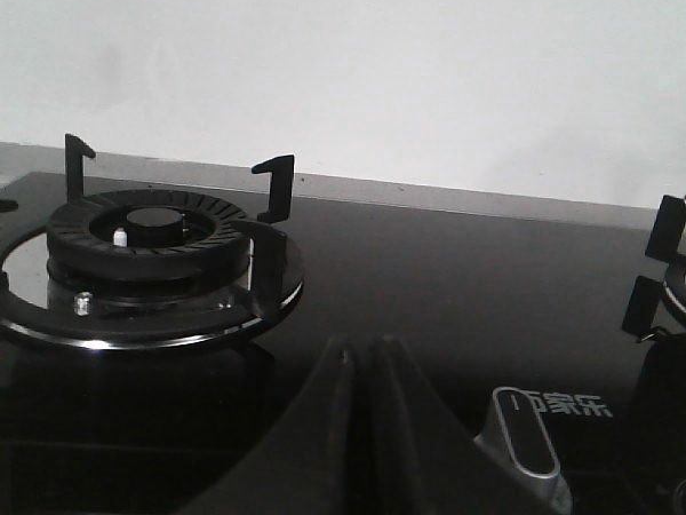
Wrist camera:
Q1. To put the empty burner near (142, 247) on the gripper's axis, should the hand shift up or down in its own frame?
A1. It's down in the gripper's frame.

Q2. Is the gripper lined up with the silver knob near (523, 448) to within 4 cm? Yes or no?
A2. No

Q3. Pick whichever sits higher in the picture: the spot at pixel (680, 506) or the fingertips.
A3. The fingertips are higher in the picture.

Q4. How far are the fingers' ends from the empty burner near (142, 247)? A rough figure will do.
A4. Around 23 cm to the empty burner near (142, 247).

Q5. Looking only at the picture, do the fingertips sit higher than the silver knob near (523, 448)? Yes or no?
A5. Yes.

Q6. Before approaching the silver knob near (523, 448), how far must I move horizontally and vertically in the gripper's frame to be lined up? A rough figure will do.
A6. Shift 5 cm to the right and 6 cm down.

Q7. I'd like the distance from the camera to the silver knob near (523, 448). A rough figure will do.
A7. I'd estimate 18 cm.

